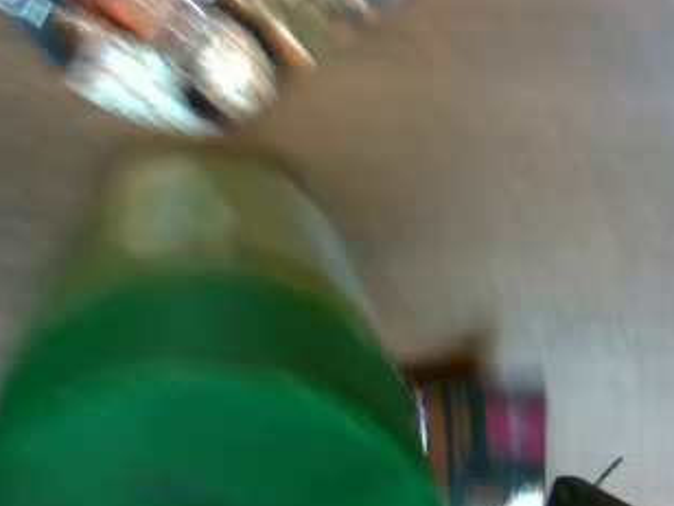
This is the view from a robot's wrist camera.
The surface at <600, 191> is how far from the surface at <272, 23>?
[A] 16 cm [B] 4 cm [C] 8 cm [D] 29 cm
[C]
The surface at <283, 447> or the surface at <469, 351>, farther from camera?
[A] the surface at <469, 351> [B] the surface at <283, 447>
[A]
How far is the surface at <600, 191> from where the picture was taken?
[A] 17 cm [B] 12 cm [C] 8 cm
[A]
